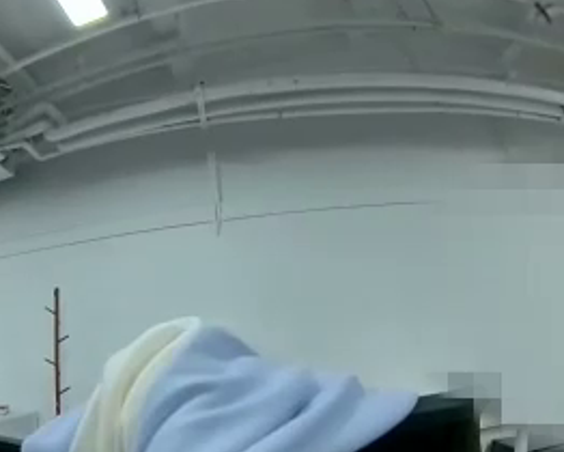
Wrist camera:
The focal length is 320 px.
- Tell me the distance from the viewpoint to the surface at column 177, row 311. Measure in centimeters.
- Somewhere near 205.5 centimeters.
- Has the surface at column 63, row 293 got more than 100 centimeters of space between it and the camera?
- Yes.
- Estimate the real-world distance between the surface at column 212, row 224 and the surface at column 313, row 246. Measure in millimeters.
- approx 711 millimeters
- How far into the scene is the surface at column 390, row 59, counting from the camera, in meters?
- Somewhere near 2.717 meters.
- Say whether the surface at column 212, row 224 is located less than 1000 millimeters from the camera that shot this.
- No.
